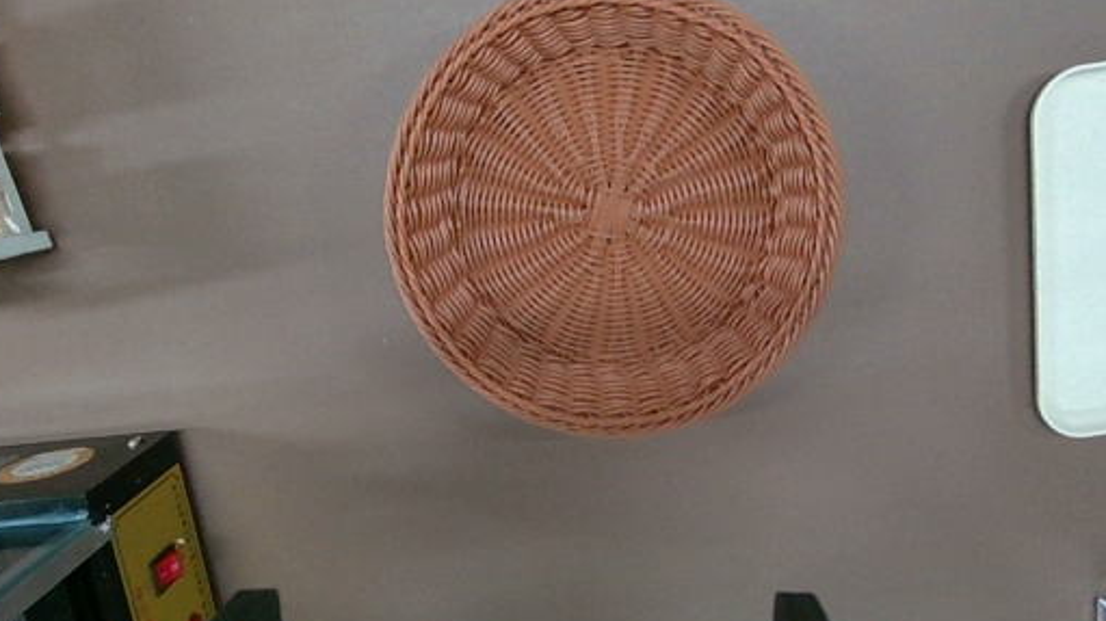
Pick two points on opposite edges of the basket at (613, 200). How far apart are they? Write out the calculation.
Actual size ≈ 28.9 cm
Edges: (386, 205), (840, 205)
Apparent size = 840 - 386 = 454 px
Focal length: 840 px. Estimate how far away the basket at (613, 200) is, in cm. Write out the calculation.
Depth = focal length × actual size / apparent size = 840 × 28.9 / 454 = 53.5 cm
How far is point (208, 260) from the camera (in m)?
0.602
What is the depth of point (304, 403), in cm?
62.8
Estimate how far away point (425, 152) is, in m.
0.539
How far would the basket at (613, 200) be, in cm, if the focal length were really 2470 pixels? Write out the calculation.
Depth = focal length × actual size / apparent size = 2470 × 28.9 / 454 = 157.2 cm
